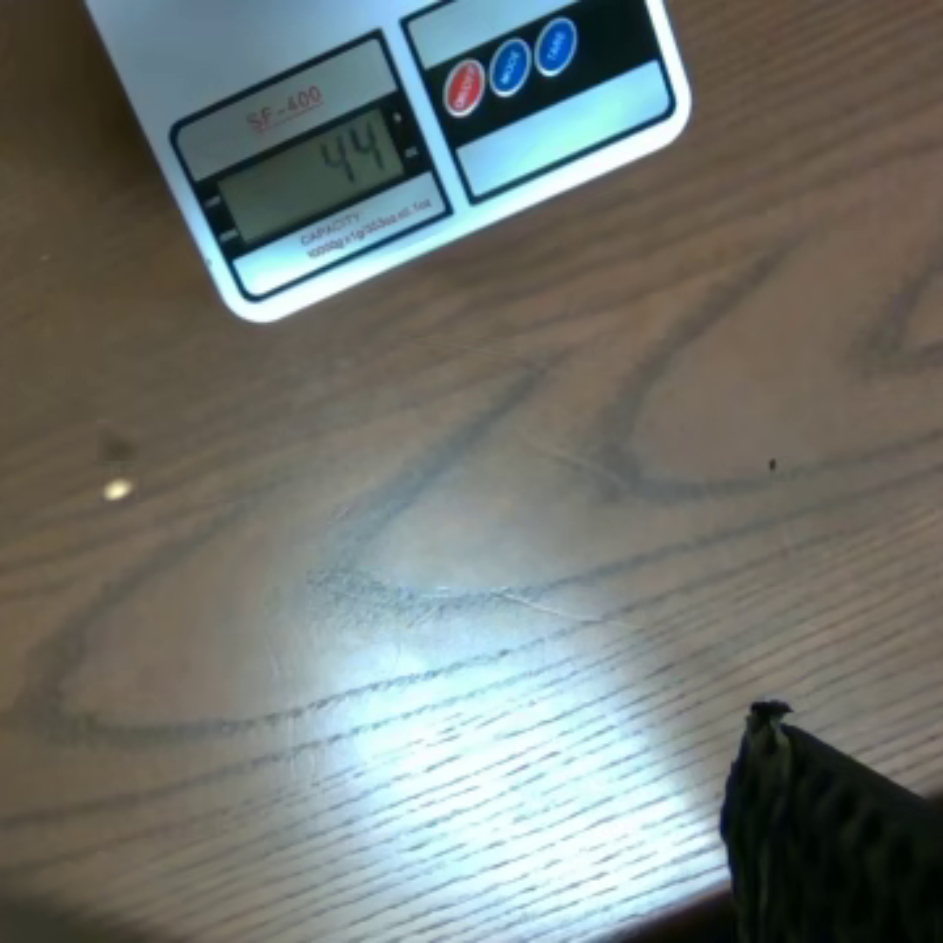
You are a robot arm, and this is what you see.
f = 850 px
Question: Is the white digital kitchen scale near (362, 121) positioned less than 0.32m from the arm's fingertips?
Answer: Yes

